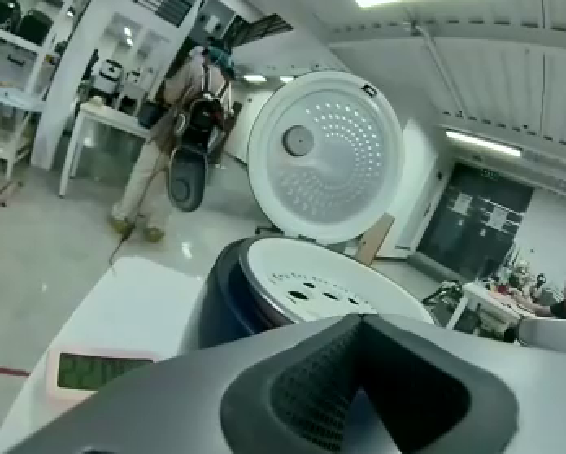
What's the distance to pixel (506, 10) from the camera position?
0.893 m
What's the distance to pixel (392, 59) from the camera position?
2.534 m
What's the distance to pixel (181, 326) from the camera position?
0.425 m
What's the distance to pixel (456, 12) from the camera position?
1.254 m
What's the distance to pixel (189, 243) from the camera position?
2.285 m
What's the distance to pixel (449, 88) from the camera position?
2.366 m
